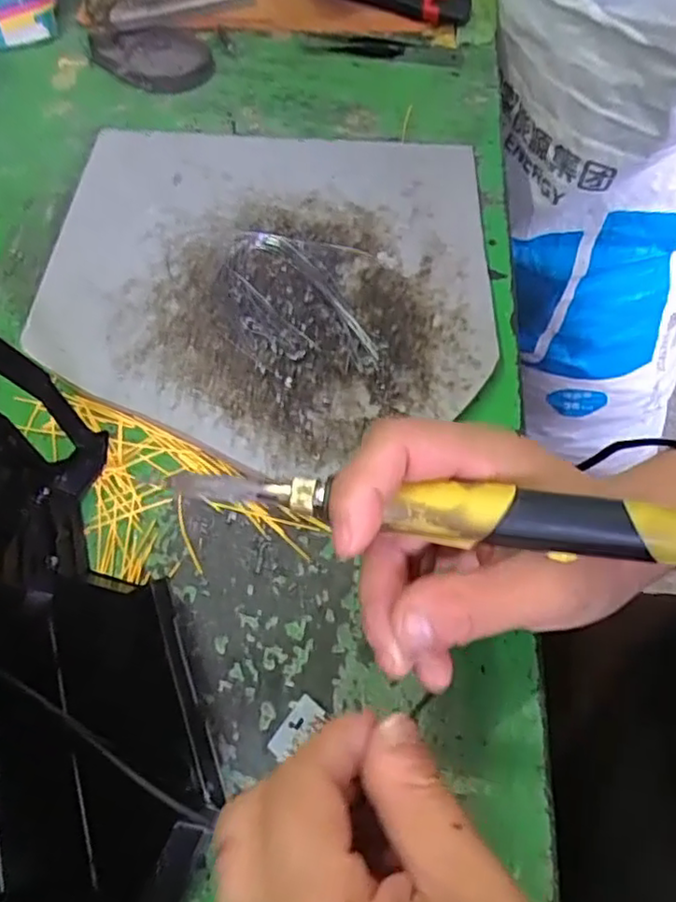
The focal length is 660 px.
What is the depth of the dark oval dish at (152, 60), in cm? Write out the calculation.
Edges: (91, 58), (213, 58)
Real size ≈ 9.6 cm
Size in pixels = 213 - 91 = 122 px
Depth = focal length · real size / size in pixels = 660 · 9.6 / 122 = 51.9 cm
